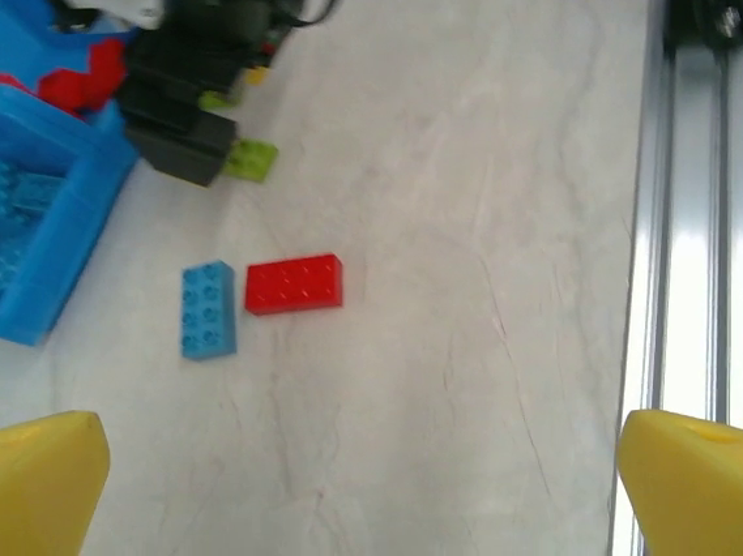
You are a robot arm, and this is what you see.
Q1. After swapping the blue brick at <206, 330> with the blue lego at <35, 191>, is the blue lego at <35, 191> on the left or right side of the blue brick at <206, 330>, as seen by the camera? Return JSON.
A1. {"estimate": "right"}

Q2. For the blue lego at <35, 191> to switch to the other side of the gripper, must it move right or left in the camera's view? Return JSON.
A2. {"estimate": "right"}

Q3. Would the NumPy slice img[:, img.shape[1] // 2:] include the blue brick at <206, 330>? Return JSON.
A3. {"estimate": "no"}

